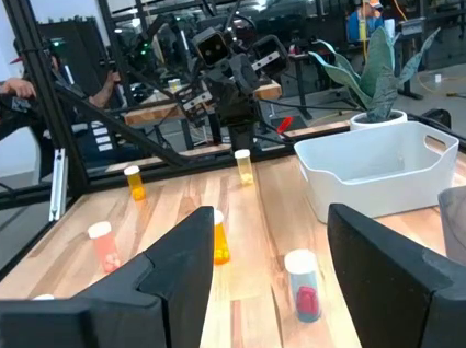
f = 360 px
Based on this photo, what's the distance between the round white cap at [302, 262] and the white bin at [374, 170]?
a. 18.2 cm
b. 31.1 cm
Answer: b
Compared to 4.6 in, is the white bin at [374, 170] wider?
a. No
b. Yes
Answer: b
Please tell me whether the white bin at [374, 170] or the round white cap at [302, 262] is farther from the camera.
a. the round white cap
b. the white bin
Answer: b
